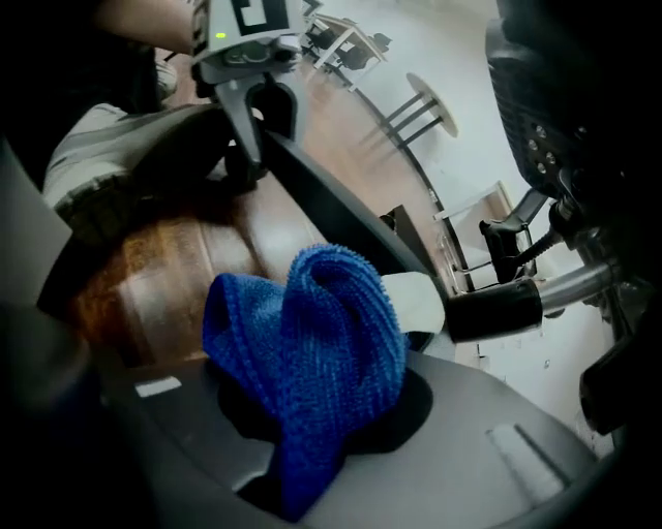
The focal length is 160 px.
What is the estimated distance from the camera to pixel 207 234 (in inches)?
6.69

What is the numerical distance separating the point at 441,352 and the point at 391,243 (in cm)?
11.1

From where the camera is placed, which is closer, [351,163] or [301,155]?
[301,155]

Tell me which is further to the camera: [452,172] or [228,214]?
[452,172]

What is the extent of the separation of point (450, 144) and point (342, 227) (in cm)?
276.0

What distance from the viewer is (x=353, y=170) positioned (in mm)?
503

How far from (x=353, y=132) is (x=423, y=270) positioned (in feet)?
3.055

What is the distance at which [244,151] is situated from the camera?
0.435 feet

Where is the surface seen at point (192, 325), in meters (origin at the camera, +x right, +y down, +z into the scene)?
(-0.143, 0.072, 0.129)

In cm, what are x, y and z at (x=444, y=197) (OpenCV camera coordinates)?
(174.1, -90.7, 191.7)

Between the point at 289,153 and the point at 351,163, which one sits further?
the point at 351,163

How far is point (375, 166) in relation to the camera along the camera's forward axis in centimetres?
70.4

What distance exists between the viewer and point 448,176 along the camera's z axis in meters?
1.769

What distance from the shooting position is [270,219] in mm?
237

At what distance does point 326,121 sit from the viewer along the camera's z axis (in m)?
0.560

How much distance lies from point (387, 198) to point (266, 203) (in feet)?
1.761

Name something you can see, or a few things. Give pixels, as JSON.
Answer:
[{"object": "blue cloth", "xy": [311, 342]}]

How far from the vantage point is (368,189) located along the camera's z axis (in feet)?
1.711
